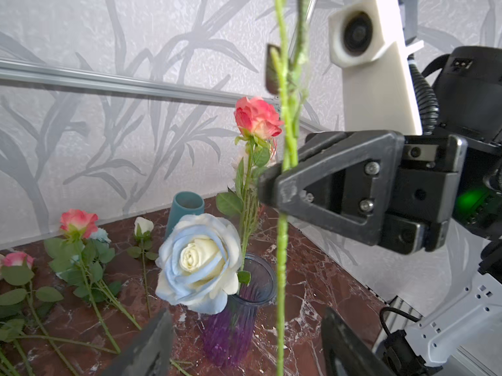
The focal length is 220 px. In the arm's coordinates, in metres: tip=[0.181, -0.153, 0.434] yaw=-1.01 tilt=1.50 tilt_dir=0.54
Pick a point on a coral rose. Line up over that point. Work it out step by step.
Coral rose: pixel (257, 117)
Spot straight below the gripper: below the picture
Error right in the picture ≈ 0.014 m
Error up in the picture ≈ 0.278 m
Picture right, in the arm's axes = (cos(yaw), sin(yaw)) = (cos(-1.01), sin(-1.01)) = (0.532, -0.847)
Picture up, in the arm's axes = (-sin(yaw), cos(yaw)) = (0.847, 0.532)
Move = error right * picture right + error up * picture up = 0.014 * (0.532, -0.847) + 0.278 * (0.847, 0.532) = (0.243, 0.136) m
New position = tip + move = (0.181, -0.153) + (0.243, 0.136) = (0.424, -0.017) m
Length of the move = sqrt(0.243^2 + 0.136^2) = 0.278 m
Lined up already (within 0.02 m)? 0.278 >= 0.02, so no
